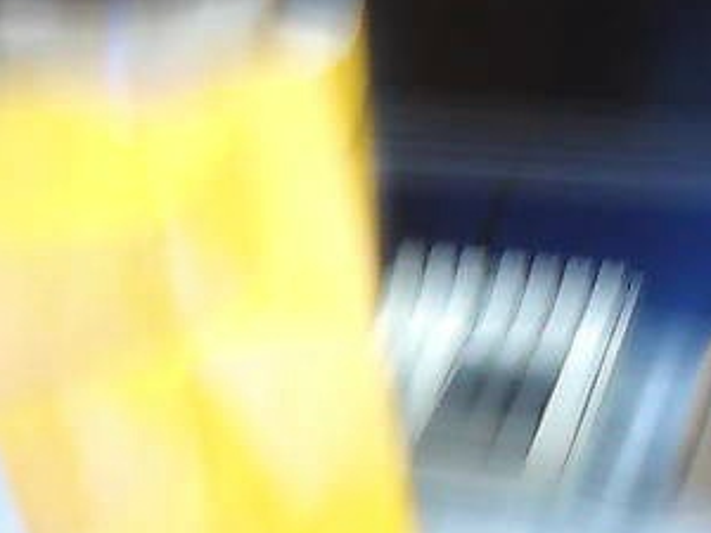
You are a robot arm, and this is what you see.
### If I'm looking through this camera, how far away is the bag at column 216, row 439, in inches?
Somewhere near 10.9 in.

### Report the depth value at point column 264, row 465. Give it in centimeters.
28.4 cm or so.

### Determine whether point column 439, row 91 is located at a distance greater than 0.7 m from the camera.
No.

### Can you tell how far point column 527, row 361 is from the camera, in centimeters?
The depth is 57.9 cm.

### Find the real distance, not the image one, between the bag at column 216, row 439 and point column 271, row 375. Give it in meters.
I get 0.021 m.

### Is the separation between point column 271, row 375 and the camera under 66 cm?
Yes.

